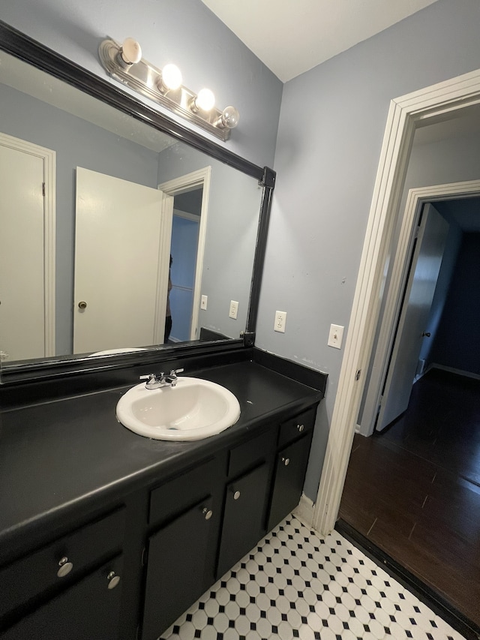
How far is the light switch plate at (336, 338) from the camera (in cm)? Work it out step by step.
Endpoints: (338, 325), (334, 348)
Actual size ≈ 11.9 cm
Size in the image = √((338 - 334)² + (348 - 325)²) = 23 px
Focal length ≈ 260 px
Distance from the camera = focal length × actual size / size in the image = 260 × 11.9 / 23 = 134.5 cm
